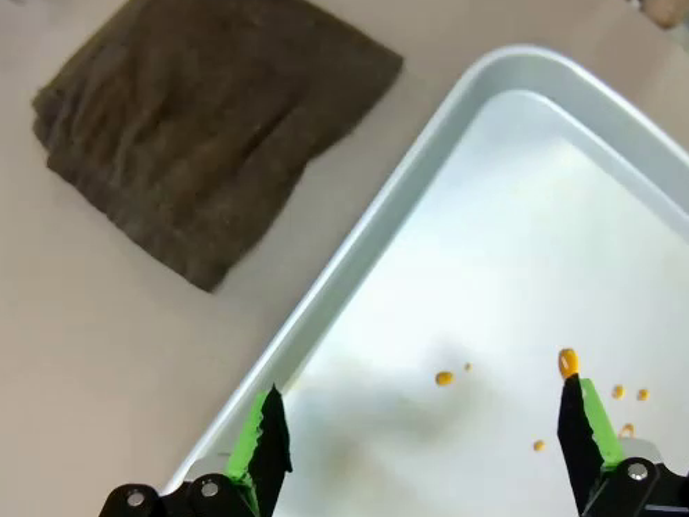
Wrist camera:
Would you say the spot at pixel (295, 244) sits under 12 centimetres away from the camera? No.
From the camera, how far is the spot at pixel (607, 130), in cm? 26 centimetres.
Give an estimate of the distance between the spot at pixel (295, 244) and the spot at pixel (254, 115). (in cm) 7 centimetres.
